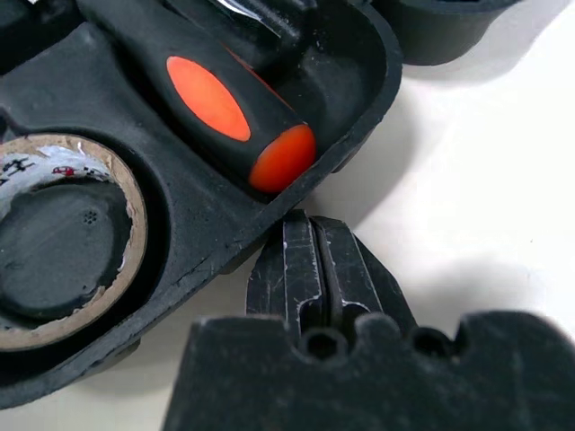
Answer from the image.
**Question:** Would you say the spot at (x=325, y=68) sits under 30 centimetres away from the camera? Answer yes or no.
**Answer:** yes

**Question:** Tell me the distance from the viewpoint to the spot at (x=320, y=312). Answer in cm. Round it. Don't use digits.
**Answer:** seven centimetres

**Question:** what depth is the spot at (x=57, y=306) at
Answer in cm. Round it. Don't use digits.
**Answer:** nine centimetres

